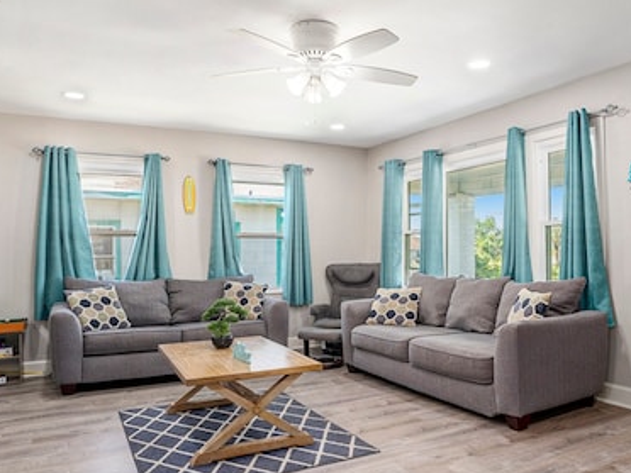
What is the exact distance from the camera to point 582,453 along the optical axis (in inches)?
111

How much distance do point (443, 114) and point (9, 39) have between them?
356 centimetres

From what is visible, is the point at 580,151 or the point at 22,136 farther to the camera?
the point at 22,136

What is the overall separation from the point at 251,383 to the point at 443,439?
193 centimetres

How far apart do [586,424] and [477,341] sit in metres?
0.89

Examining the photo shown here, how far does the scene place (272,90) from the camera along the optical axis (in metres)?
4.53

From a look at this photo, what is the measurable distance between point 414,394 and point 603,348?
4.81 feet

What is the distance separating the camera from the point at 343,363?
209 inches

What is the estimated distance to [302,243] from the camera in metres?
6.28

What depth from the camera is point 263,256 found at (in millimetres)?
6433

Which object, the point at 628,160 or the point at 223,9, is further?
the point at 628,160

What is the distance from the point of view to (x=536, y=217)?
4.44 meters

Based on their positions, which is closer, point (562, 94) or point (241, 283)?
point (562, 94)

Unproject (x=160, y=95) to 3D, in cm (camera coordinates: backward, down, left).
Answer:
(-472, -119, 130)

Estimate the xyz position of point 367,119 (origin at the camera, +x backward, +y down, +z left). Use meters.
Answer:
(-5.42, -1.19, -0.54)

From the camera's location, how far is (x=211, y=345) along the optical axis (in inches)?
155

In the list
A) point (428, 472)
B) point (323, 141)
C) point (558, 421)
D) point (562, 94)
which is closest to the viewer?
point (428, 472)

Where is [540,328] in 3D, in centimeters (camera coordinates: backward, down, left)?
(-329, 59, -145)

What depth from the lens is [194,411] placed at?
12.6 ft

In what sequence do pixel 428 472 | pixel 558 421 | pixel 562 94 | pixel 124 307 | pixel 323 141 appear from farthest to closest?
1. pixel 323 141
2. pixel 124 307
3. pixel 562 94
4. pixel 558 421
5. pixel 428 472

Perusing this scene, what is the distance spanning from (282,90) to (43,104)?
2.21 metres

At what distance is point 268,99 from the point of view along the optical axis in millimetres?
4780

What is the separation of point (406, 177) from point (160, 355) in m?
3.31
